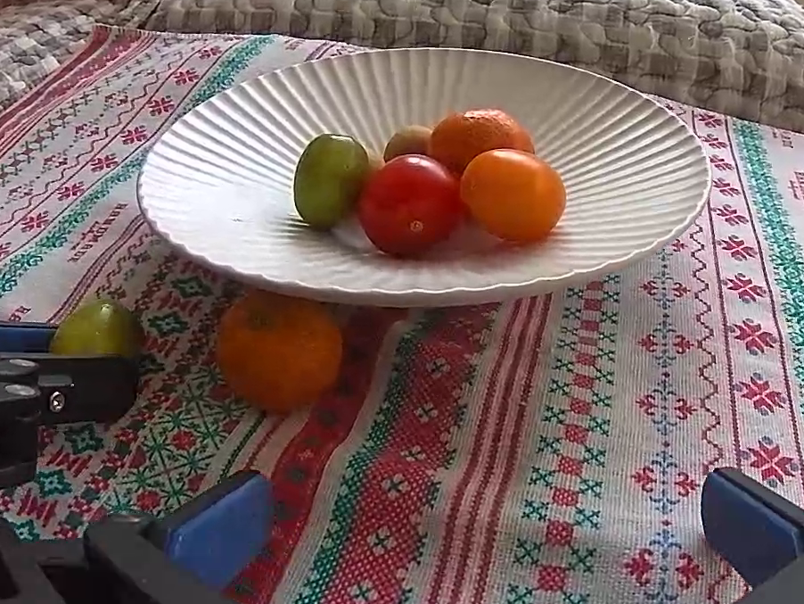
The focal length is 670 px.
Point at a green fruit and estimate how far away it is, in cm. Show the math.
Position in the image: (331, 174)
Edge pixels: (308, 224), (347, 137)
Apparent size = √((347 − 308)² + (224 − 137)²) = 95 px
Real size ≈ 3.4 cm
Depth = focal length × real size ÷ apparent size = 670 × 3.4 ÷ 95 = 24.0 cm
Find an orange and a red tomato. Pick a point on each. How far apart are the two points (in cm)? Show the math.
Orange: at (514, 194), depth ≈ 21.4 cm
Red tomato: at (410, 206), depth ≈ 21.9 cm
Gap across the image ≈ 3.5 cm
Depth gap = 21.9 − 21.4 = 0.5 cm
Total distance = √(gap across the image² + depth gap²) = √(3.5² + 0.5²) = 3.5 cm
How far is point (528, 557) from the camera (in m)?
0.148
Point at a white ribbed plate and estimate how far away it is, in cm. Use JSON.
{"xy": [217, 182], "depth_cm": 23.4}
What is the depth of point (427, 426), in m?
0.181
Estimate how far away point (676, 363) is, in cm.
20.5
